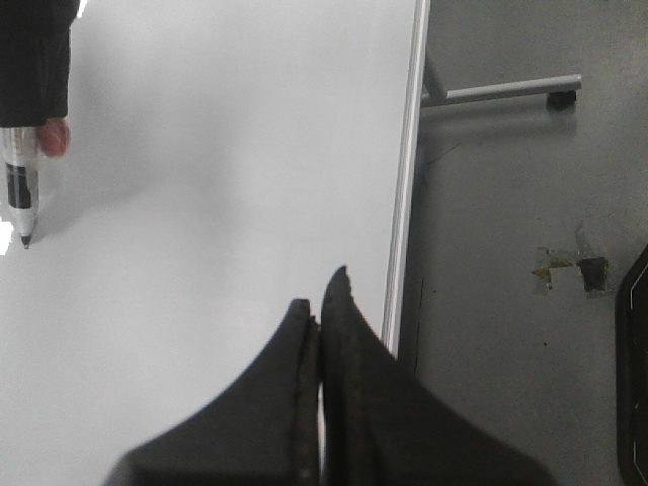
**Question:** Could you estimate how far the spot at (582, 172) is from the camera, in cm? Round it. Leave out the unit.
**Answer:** 110

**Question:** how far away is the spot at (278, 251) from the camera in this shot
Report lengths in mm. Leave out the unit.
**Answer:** 380

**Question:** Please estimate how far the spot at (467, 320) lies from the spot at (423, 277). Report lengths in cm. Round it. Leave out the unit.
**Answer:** 14

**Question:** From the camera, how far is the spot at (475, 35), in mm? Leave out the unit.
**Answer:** 1331

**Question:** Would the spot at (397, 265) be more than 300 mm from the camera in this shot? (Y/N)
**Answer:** Y

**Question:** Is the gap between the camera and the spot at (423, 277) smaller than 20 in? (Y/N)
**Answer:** N

